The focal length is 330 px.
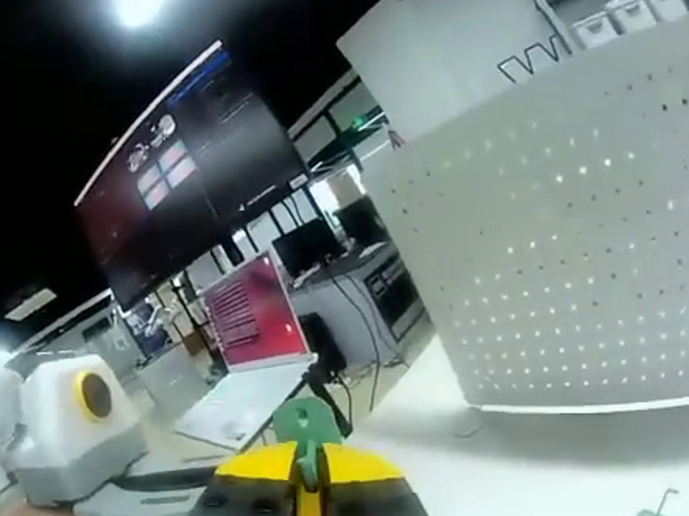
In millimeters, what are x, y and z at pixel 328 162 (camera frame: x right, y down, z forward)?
(-196, -1270, 4271)

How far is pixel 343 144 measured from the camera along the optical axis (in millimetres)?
3995

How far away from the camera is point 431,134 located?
0.313 m

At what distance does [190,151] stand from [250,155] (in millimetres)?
135

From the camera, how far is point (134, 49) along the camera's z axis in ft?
5.280

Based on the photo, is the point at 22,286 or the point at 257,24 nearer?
the point at 257,24

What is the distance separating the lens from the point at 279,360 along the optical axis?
699 mm

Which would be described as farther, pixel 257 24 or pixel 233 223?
pixel 257 24

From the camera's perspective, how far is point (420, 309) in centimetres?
273.8

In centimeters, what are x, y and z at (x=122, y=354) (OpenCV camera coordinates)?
(-348.9, 148.2, 418.0)

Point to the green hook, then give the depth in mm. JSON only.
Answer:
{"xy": [306, 423], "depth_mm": 120}

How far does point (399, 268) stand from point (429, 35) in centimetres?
200.3

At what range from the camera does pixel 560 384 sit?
0.317 m

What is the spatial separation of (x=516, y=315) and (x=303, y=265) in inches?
108.83

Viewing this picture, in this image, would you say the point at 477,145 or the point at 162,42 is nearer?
the point at 477,145

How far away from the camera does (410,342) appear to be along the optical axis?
257.3 centimetres

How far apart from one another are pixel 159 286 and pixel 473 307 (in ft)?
2.164

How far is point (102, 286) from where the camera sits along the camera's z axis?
423.8cm

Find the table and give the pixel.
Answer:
(597, 507)
